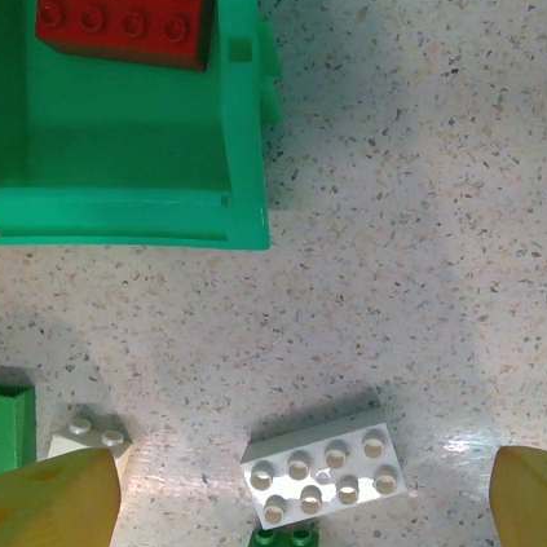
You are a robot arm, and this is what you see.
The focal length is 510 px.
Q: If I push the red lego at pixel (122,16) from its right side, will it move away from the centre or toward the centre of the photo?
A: Away from the centre.
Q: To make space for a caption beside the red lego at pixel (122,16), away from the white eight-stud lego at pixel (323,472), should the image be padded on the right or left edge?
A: Left.
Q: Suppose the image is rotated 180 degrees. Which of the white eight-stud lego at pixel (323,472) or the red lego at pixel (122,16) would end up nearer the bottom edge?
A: The red lego.
